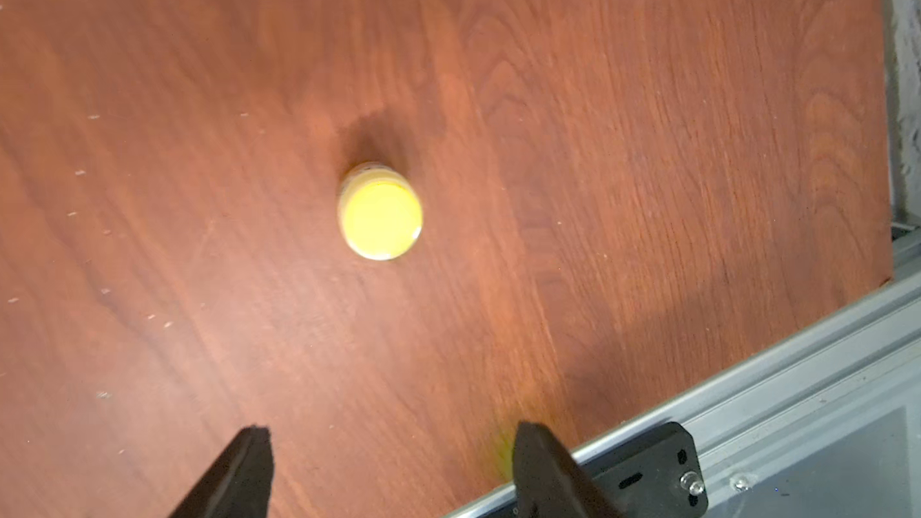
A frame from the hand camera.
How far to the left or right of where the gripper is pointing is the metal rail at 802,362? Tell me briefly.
Approximately 10.2in right.
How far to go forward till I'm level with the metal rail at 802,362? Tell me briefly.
5.9in from the fingertips.
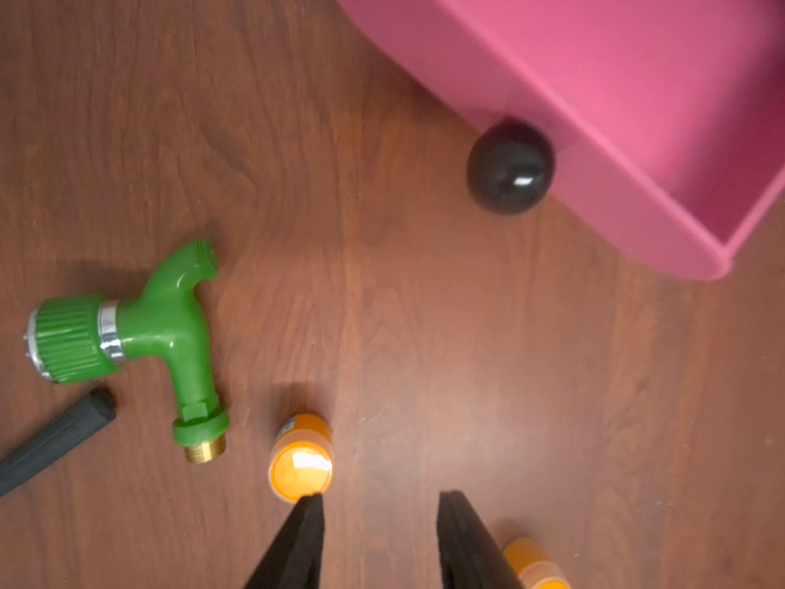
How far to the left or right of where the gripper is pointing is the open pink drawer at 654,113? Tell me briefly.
Approximately 4.2in right.
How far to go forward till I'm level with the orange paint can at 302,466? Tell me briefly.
2.6in from the fingertips.
